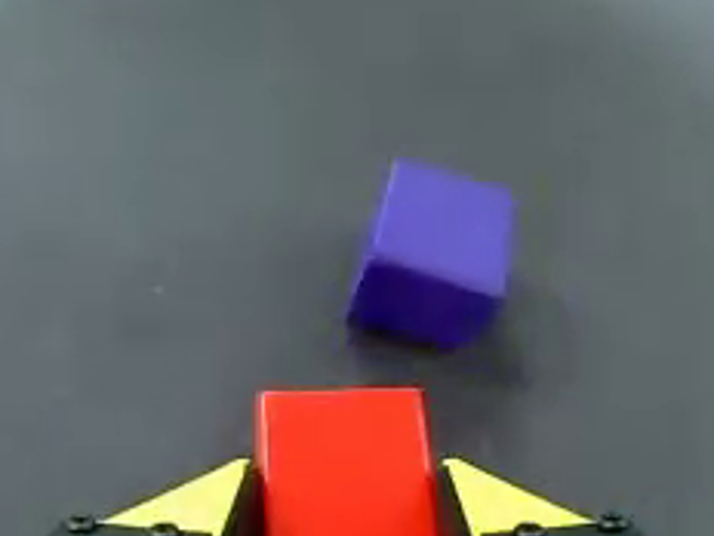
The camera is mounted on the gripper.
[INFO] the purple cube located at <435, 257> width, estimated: 3.1 cm
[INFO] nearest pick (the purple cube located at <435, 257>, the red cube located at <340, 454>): The red cube
